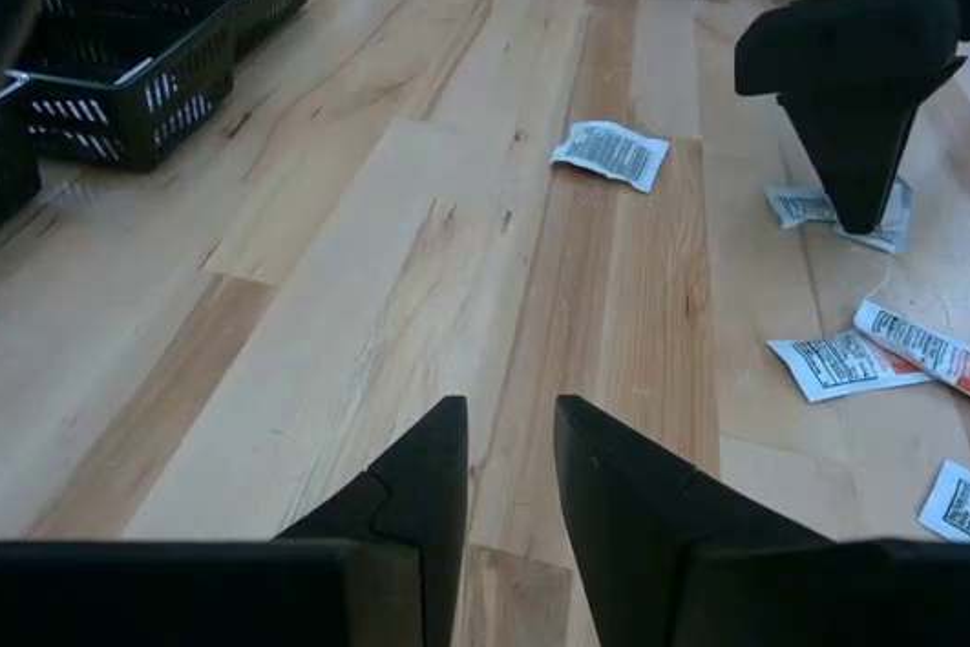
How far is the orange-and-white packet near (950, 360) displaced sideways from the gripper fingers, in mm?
That's 182mm right.

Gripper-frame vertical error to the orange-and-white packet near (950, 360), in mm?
Move 37mm down.

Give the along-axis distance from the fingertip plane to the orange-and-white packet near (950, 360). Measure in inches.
4.5in or so.

